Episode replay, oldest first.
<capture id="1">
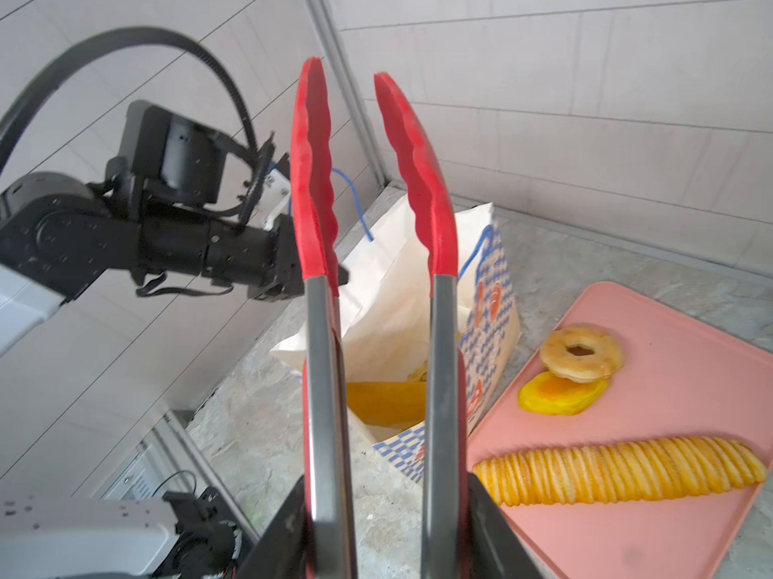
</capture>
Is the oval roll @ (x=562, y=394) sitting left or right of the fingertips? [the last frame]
right

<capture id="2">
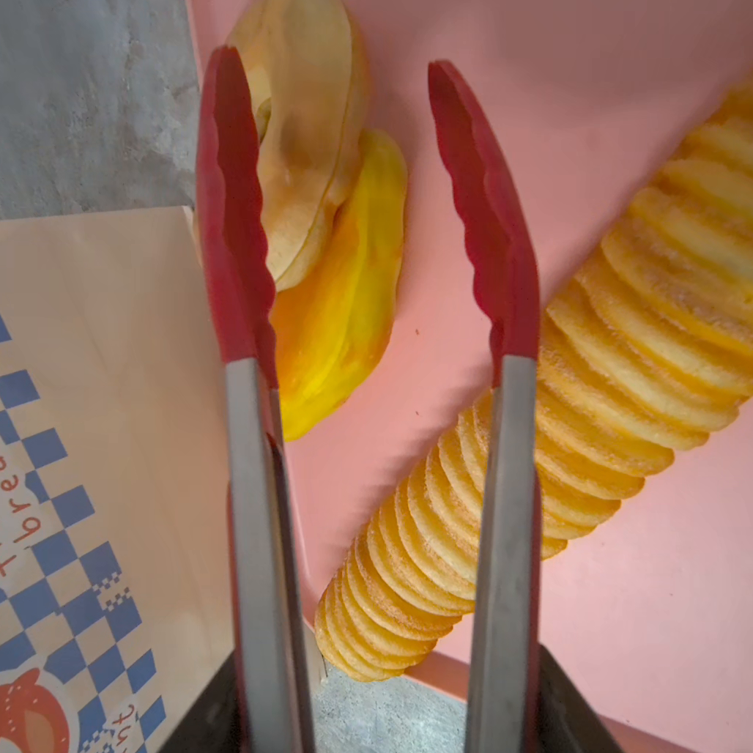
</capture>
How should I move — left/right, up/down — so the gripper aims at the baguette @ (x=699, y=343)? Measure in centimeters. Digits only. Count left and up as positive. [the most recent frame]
(-8.1, 3.9)

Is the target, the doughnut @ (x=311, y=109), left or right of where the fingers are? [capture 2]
left

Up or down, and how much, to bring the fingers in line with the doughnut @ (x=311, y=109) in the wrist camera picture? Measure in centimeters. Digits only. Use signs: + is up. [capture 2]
9.0

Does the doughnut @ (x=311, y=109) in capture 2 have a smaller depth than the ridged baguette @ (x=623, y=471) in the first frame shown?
Yep

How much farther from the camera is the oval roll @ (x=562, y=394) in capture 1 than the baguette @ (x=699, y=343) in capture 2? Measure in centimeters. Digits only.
33.2

